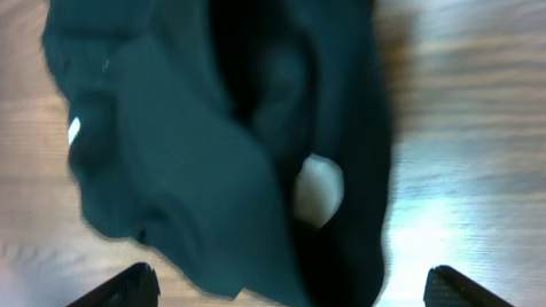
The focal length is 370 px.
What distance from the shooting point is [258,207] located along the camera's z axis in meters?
0.186

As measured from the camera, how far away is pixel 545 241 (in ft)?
0.641

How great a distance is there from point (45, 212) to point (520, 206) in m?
0.418

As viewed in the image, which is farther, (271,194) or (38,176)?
(38,176)

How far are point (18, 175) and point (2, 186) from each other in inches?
1.56

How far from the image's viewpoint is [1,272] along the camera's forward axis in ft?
1.613

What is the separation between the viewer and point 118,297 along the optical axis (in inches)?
3.02

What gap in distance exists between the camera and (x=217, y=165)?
0.191m

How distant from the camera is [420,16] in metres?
0.179

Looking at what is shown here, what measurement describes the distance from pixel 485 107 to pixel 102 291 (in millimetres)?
184

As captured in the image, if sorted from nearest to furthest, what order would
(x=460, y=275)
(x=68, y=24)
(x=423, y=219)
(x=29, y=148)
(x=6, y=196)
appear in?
(x=460, y=275)
(x=423, y=219)
(x=68, y=24)
(x=29, y=148)
(x=6, y=196)

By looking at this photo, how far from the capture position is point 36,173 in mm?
369

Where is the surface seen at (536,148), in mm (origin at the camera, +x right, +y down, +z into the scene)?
(132, -3, 179)

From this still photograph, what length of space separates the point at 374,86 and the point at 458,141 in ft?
0.176

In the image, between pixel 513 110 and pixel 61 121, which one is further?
pixel 61 121

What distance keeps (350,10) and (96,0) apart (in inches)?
6.53

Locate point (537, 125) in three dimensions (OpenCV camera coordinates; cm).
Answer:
(13.0, -1.4, 17.5)

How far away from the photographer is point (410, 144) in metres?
0.206

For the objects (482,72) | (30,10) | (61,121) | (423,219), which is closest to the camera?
(482,72)

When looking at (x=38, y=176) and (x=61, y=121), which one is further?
(x=38, y=176)

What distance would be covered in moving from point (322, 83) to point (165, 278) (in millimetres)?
255

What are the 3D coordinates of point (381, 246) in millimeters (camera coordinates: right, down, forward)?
(69, 60, 235)

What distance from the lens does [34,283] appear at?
466 mm
